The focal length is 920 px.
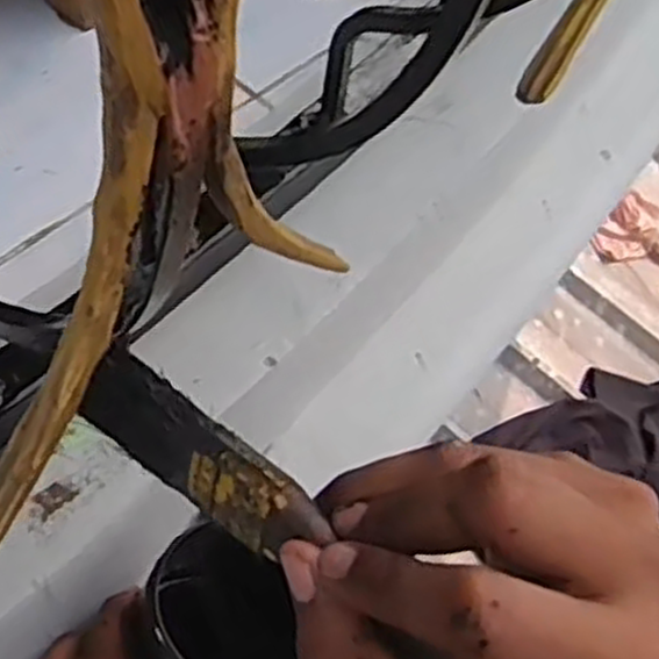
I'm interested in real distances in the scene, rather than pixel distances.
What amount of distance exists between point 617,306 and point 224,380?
172.1cm

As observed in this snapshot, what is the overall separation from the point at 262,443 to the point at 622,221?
176.1cm

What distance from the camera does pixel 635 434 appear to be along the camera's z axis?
1.836 metres

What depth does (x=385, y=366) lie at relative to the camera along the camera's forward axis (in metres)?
0.695

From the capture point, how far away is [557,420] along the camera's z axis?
1847 millimetres

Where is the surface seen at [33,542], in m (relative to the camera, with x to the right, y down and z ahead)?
(-0.146, 0.105, 0.434)

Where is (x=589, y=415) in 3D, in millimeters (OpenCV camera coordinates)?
(497, 172, 1832)

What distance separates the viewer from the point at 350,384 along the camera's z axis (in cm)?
67.2

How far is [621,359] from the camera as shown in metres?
2.016

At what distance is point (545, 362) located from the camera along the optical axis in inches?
77.44

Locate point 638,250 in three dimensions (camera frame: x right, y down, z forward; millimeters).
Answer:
(687, -167, 2194)

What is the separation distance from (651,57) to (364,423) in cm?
51.6

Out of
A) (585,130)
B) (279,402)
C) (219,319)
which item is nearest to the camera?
(219,319)

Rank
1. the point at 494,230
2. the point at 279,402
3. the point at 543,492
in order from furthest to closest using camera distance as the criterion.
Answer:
the point at 494,230
the point at 279,402
the point at 543,492

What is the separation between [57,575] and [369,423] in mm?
293

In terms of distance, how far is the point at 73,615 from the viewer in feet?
1.612

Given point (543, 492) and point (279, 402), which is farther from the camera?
point (279, 402)

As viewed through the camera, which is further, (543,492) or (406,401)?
(406,401)

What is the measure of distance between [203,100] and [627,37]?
2.696 ft

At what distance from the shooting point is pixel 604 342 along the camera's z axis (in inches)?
79.89

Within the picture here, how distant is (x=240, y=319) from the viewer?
20.42 inches

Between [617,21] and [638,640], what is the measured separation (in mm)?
806

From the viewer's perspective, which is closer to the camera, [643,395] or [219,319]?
[219,319]
